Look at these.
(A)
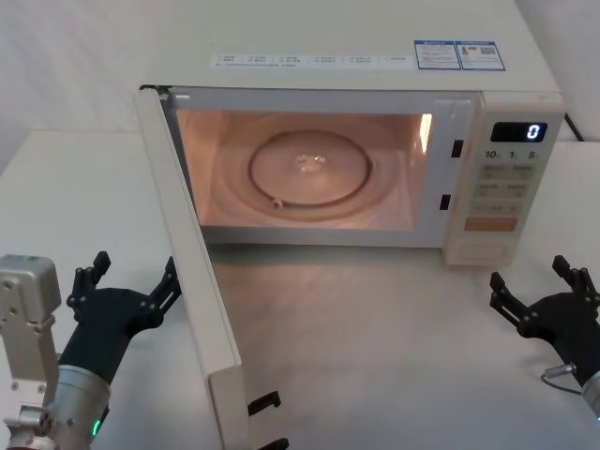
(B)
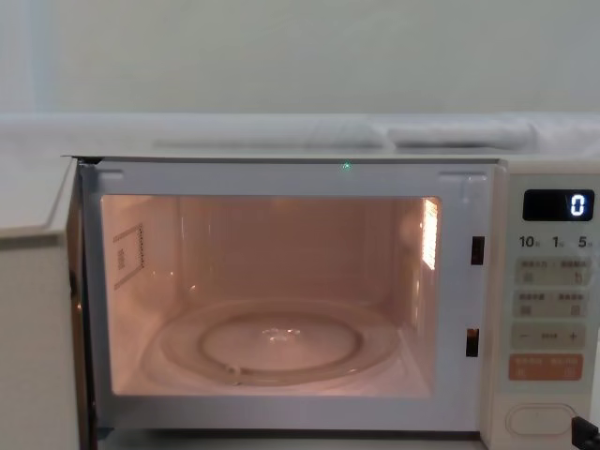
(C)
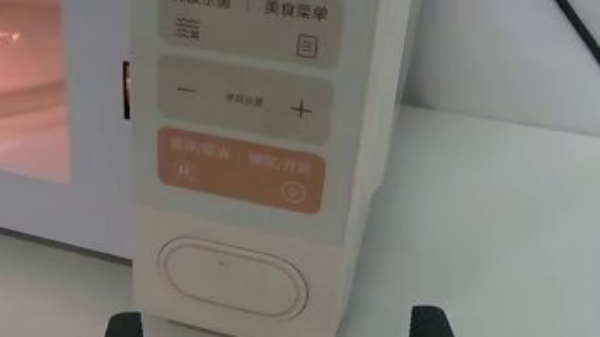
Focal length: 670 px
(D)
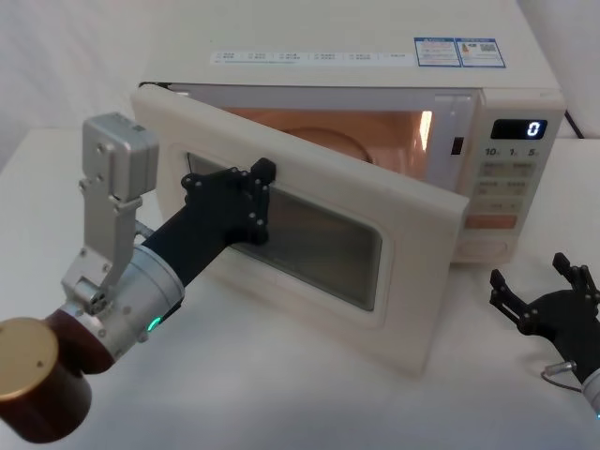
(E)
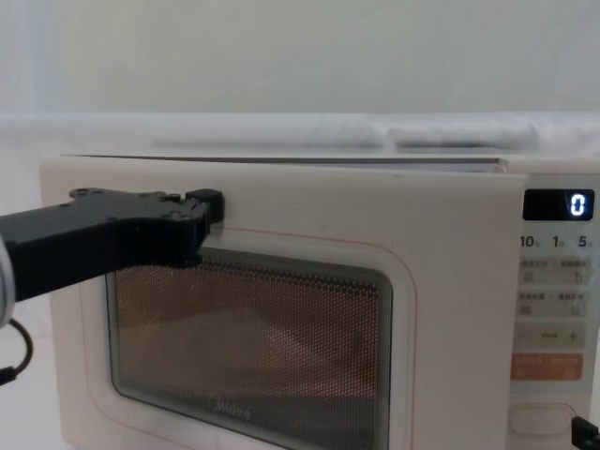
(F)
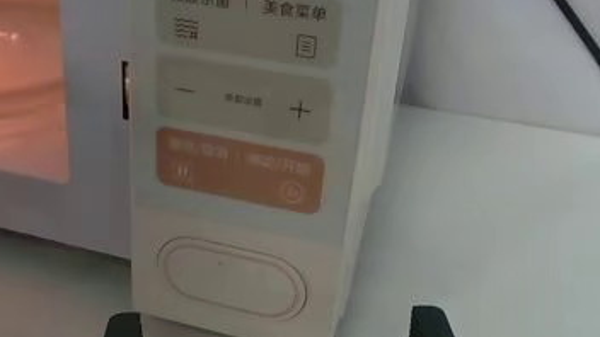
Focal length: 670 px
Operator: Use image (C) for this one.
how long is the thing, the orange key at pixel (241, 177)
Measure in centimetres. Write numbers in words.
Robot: six centimetres
